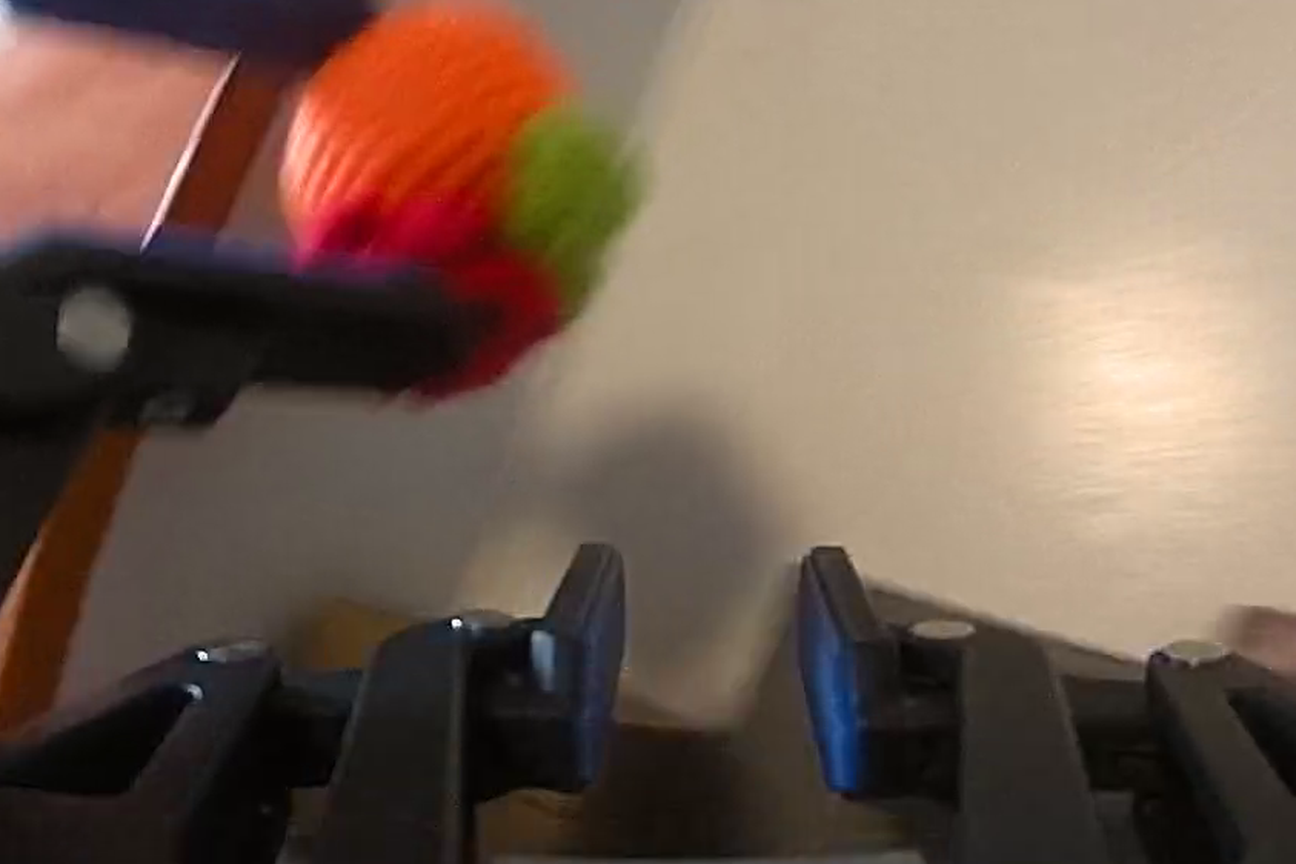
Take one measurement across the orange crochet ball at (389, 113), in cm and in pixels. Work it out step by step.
True size ≈ 4.0 cm
Endpoints: (290, 127), (568, 88)
Apparent size = √((568 − 290)² + (127 − 88)²) = 281 px
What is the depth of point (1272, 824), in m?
0.062
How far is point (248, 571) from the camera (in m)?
0.197
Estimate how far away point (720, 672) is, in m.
0.231
